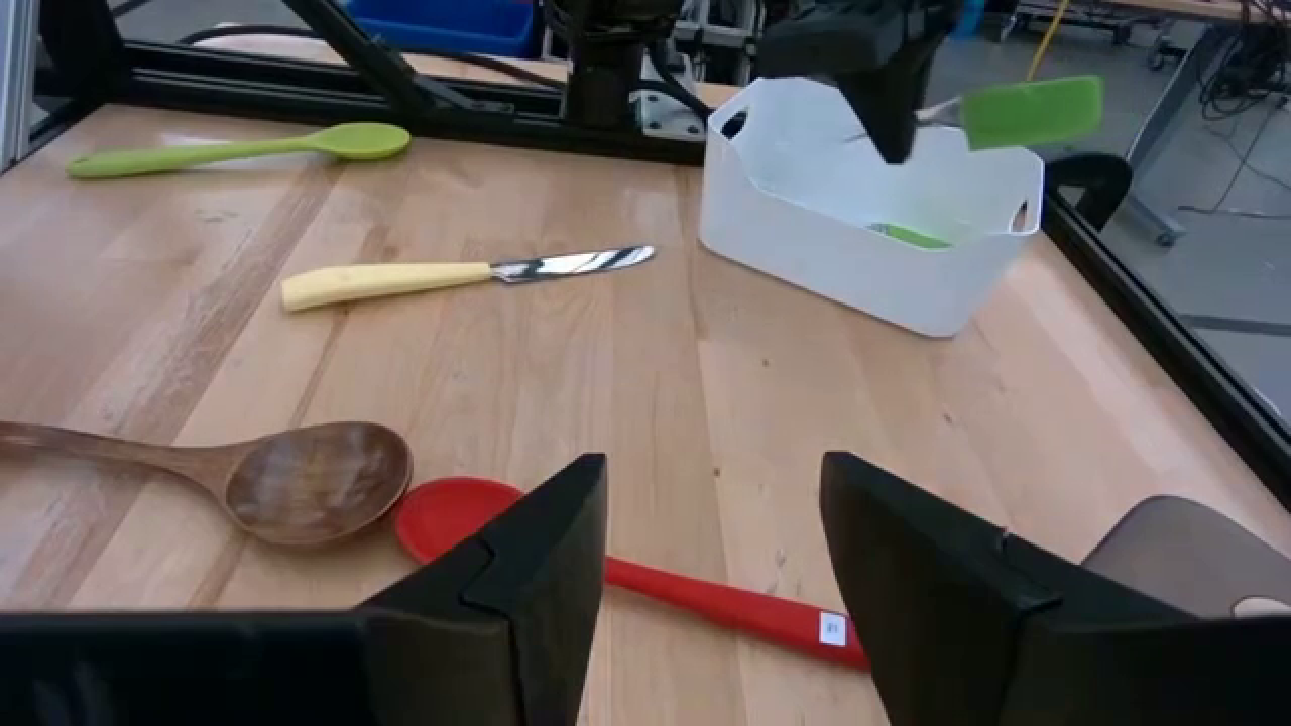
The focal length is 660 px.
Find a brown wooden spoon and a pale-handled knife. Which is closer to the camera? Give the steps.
Brown wooden spoon: pixel (222, 474), depth ≈ 25.4 cm
Pale-handled knife: pixel (454, 279), depth ≈ 37.0 cm
Depths: 25.4 < 37.0
Answer: brown wooden spoon
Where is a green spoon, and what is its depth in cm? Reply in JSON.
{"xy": [232, 148], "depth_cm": 42.7}
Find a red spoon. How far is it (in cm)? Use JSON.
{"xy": [707, 597], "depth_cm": 24.5}
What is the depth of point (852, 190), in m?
0.488
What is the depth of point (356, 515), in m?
0.242
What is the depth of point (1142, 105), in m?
3.436
